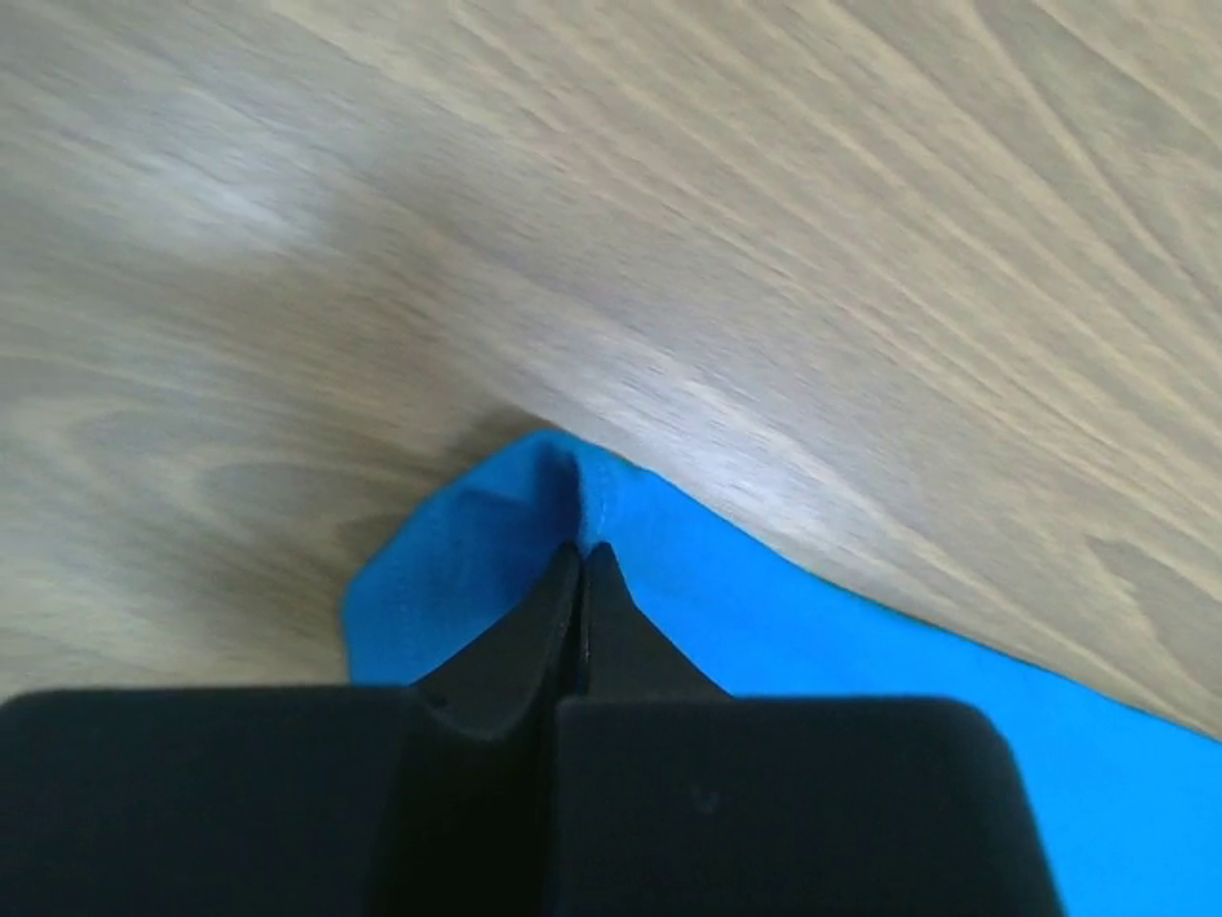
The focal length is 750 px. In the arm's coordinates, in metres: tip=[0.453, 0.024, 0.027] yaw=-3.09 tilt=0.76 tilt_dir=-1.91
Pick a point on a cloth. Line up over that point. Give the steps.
Cloth: pixel (1121, 784)
Where the gripper would land: (574, 539)
Error right in the image ≈ 0.190 m
Error up in the image ≈ -0.108 m
Image right, in the arm's axes = (cos(yaw), sin(yaw)) = (cos(-3.09), sin(-3.09)) = (-0.999, -0.052)
Image up, in the arm's axes = (-sin(yaw), cos(yaw)) = (0.052, -0.999)
Move = error right · image right + error up · image up = 0.190 · (-0.999, -0.052) + (-0.108) · (0.052, -0.999) = (-0.195, 0.098) m
Goal = tip + move = (0.453, 0.024) + (-0.195, 0.098) = (0.258, 0.122) m
Distance to move = √((-0.195)² + 0.098²) = 0.218 m
Lined up to begin with (within 0.02 m)? 0.218 ≥ 0.02, so no
